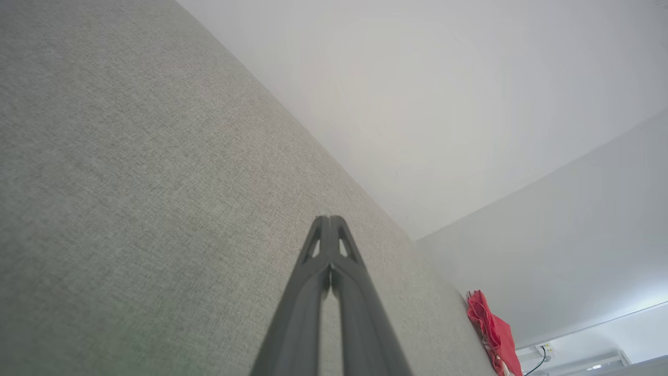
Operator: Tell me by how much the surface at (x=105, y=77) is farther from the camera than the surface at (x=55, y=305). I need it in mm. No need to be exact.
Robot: The depth of the surface at (x=105, y=77) exceeds that of the surface at (x=55, y=305) by 80mm.
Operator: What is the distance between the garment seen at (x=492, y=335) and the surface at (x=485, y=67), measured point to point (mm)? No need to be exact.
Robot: A straight line from the garment seen at (x=492, y=335) to the surface at (x=485, y=67) would be 501mm long.
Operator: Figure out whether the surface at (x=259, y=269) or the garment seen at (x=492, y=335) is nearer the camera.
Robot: Depth-wise, of the garment seen at (x=492, y=335) and the surface at (x=259, y=269), the nearer is the surface at (x=259, y=269).
